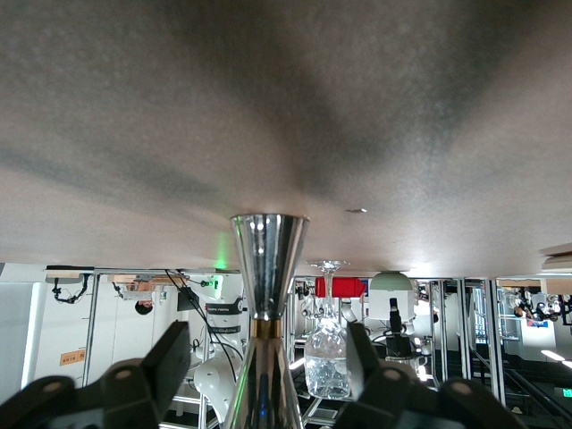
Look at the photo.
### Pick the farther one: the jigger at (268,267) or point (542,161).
The jigger at (268,267)

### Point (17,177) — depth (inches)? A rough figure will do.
4 inches

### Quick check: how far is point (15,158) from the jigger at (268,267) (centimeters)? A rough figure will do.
11 centimeters

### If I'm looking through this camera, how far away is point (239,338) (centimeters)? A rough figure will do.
118 centimeters

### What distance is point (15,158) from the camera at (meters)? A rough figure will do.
0.09 meters

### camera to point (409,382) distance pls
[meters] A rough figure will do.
0.11 meters

